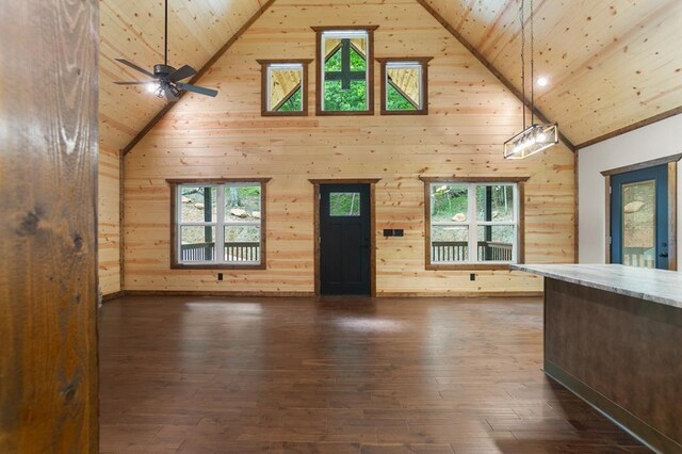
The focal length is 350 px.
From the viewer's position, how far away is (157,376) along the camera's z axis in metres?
2.93

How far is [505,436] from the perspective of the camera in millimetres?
2123

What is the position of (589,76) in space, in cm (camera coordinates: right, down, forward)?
(343, -208, 477)

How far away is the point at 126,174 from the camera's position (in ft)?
21.2

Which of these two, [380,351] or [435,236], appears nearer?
[380,351]

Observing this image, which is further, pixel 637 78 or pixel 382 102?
pixel 382 102

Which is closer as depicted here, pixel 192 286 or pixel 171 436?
pixel 171 436

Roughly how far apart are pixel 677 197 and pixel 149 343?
21.6ft

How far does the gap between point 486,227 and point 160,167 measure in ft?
21.1

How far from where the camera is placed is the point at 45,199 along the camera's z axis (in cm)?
60

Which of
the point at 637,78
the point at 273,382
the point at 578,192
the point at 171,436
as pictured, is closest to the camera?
the point at 171,436

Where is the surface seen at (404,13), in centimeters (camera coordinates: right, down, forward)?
(113, -381, 616)

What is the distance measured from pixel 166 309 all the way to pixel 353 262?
3.21 meters

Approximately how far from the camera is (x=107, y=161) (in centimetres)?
607

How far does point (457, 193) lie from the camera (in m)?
6.41

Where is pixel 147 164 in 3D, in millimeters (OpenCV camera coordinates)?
(-3612, -1164, 6449)

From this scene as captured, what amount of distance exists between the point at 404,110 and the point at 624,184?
3632 mm

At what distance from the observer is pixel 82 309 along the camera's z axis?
684 millimetres

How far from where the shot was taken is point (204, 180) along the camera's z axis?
6387mm

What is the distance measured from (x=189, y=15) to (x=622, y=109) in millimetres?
6361

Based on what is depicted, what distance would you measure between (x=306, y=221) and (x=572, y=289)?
14.4ft

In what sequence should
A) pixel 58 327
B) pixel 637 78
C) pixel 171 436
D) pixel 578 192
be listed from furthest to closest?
pixel 578 192 → pixel 637 78 → pixel 171 436 → pixel 58 327

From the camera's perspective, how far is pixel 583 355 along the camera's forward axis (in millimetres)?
2545
